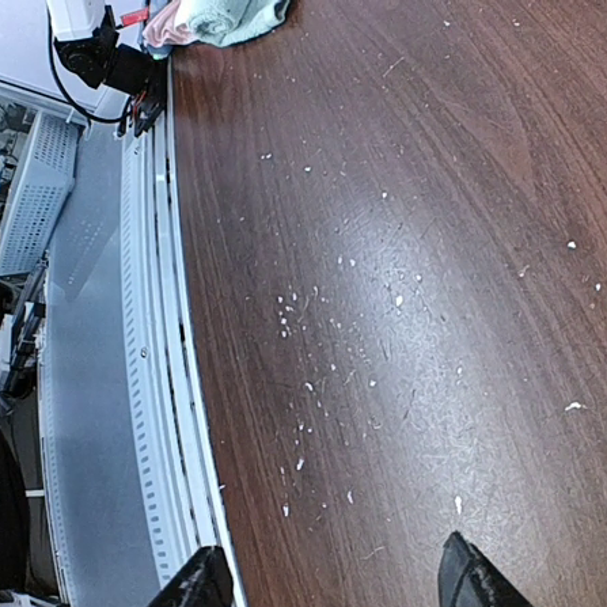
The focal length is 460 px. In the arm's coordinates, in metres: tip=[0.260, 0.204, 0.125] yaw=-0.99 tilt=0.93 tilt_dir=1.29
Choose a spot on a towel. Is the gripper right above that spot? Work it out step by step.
Towel: at (220, 23)
Going straight down, the gripper lands at: (514, 496)
Error right in the image ≈ -0.197 m
Error up in the image ≈ 0.397 m
Image right, in the arm's axes = (cos(yaw), sin(yaw)) = (cos(-0.99), sin(-0.99)) = (0.549, -0.836)
Image up, in the arm's axes = (-sin(yaw), cos(yaw)) = (0.836, 0.549)
Move = error right × image right + error up × image up = -0.197 × (0.549, -0.836) + 0.397 × (0.836, 0.549) = (0.224, 0.383) m
New position = tip + move = (0.260, 0.204) + (0.224, 0.383) = (0.484, 0.587) m
Length of the move = √(0.224² + 0.383²) = 0.444 m
Lined up (within 0.02 m)? 0.444 ≥ 0.02, so no
